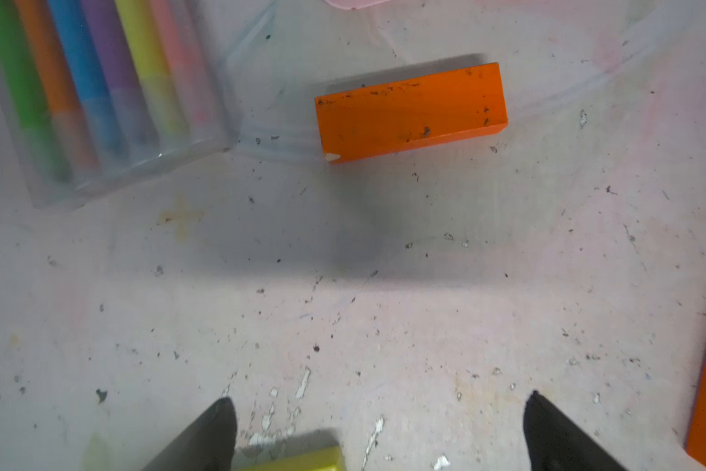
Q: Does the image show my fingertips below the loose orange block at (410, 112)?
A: yes
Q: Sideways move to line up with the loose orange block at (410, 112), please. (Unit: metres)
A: 0.015 metres right
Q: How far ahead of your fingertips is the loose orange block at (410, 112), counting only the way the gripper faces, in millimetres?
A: 93 millimetres
